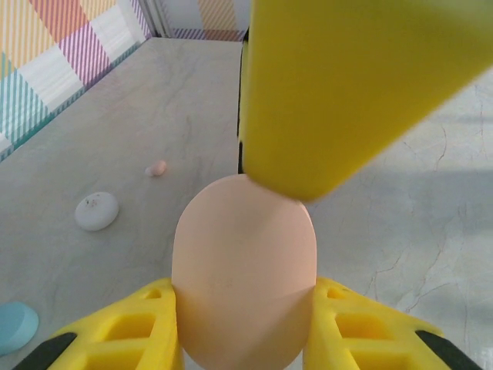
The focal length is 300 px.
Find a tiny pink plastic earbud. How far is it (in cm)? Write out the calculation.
Pixel: (156, 168)
Edges: (147, 174), (166, 165)
Size in the image = √((166 − 147)² + (174 − 165)²) = 21 px
True size ≈ 2.8 cm
Distance = focal length × true size / size in the image = 300 × 2.8 / 21 = 40.0 cm
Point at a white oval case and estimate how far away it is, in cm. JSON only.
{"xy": [97, 210], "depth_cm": 34.3}
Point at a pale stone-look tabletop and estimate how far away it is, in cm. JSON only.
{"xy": [400, 231], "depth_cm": 29.0}
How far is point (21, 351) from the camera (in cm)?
27.1
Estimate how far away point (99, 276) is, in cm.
30.9
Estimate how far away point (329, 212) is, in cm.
31.6
